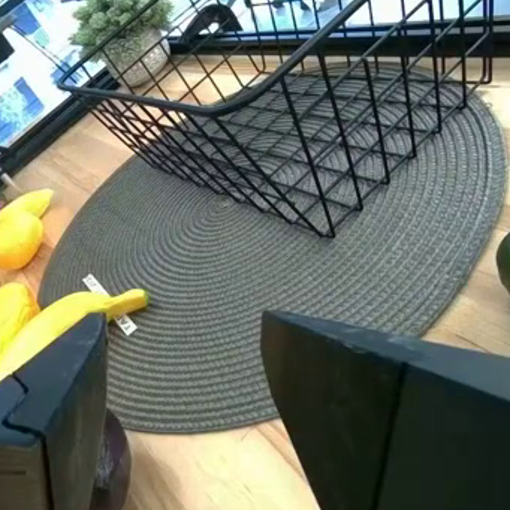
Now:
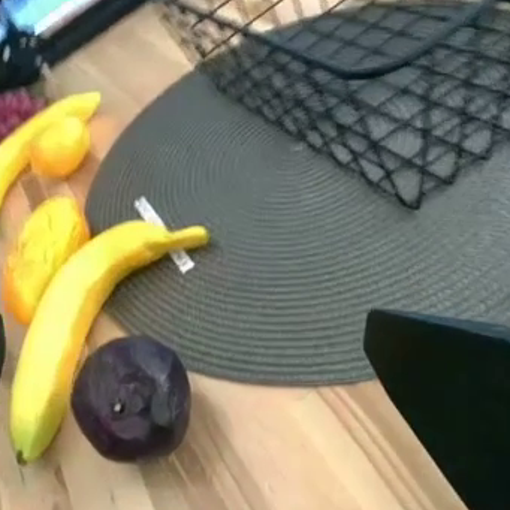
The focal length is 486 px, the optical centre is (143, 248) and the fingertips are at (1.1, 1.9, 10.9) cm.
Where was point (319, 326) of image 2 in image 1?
[254, 363]
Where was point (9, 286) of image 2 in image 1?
out of view
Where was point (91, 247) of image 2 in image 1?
[36, 321]
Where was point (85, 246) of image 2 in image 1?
[31, 321]
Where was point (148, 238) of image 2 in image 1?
[90, 306]
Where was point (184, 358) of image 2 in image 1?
[129, 419]
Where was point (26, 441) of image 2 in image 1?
out of view
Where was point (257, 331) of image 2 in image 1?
[197, 379]
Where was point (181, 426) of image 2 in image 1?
[119, 488]
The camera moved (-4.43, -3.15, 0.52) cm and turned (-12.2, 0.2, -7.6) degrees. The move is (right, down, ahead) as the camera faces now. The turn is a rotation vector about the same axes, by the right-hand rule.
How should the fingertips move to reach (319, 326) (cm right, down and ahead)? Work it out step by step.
In image 1: (254, 363)
Lens distortion: small
With the camera's turn undone = (254, 363) rotated by (12.2, -0.2, 7.6) degrees = (240, 271)
Parallax in x = 240 - 319 = -79 px
Pixels from centre = 240 - 143 = 97 px
Depth = (focal length × move right - pixels from centre × move ahead) / parallax = (486 × (-4.43) - 97 × 0.52) / (-79) = (-2152.98 - 50.44) / (-79) = -2203.42 / (-79) = 27.9 cm
Right of the camera = (x - centre x) × depth / focal length = (319 - 143) × 27.9 / 486 = 10.1 cm
Down from the camera = (y - centre y) × depth / focal length = (326 - 248) × 27.9 / 486 = 4.5 cm
Offset = (right, down, depth) - fingertips = (10.1, 4.5, 27.9) - (1.1, 1.9, 10.9) = (9.0, 2.6, 17.0) cm
Between the fingers? no
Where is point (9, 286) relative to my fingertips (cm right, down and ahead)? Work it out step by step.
In image 1: out of view, so can't triangulate
Depth ≈ 35.4 cm
Right of the camera = (x - centre x) × depth / focal length = (9 - 143) × 35.4 / 486 = -9.8 cm
Down from the camera = (y - centre y) × depth / focal length = (286 - 248) × 35.4 / 486 = 2.8 cm
Offset = (right, down, depth) - fingertips = (-9.8, 2.8, 35.4) - (1.1, 1.9, 10.9) = (-10.9, 0.9, 24.5) cm
Between the fingers? no
